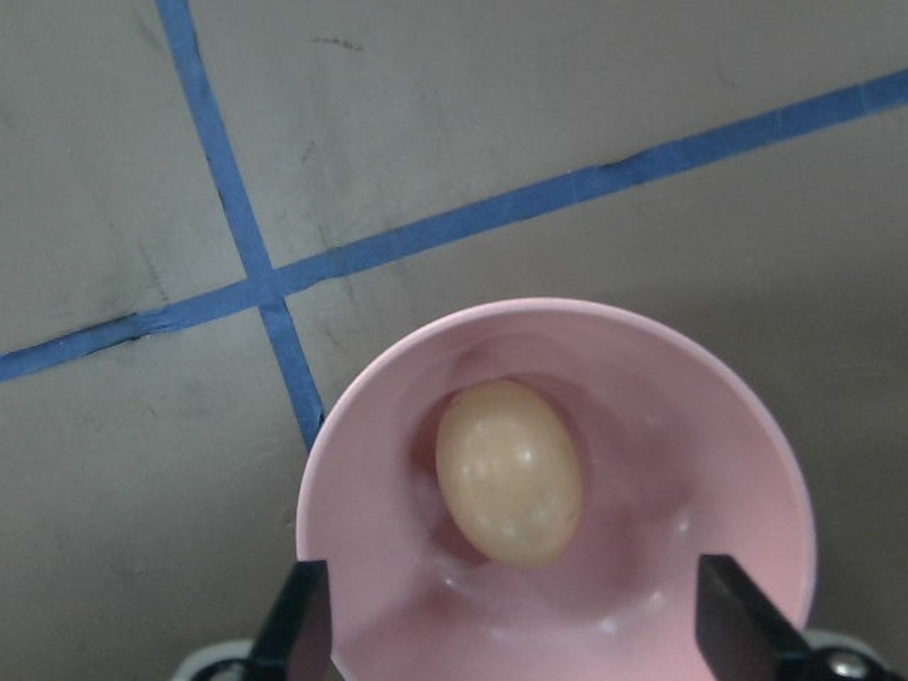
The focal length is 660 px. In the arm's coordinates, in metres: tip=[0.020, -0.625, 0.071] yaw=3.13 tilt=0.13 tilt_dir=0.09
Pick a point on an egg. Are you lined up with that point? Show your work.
Egg: at (505, 457)
Where the gripper would land: (514, 525)
Gap right in the picture ≈ -0.003 m
Gap up in the picture ≈ 0.019 m
Picture right, in the arm's axes = (cos(yaw), sin(yaw)) = (cos(3.13), sin(3.13)) = (-1.000, 0.012)
Picture up, in the arm's axes = (-sin(yaw), cos(yaw)) = (-0.012, -1.000)
Move = gap right × picture right + gap up × picture up = -0.003 × (-1.000, 0.012) + 0.019 × (-0.012, -1.000) = (0.003, -0.019) m
Target = tip + move = (0.020, -0.625) + (0.003, -0.019) = (0.023, -0.644) m
Length of the move = √(0.003² + (-0.019)²) = 0.019 m
Lined up (within 0.02 m)? 0.019 < 0.02, so yes
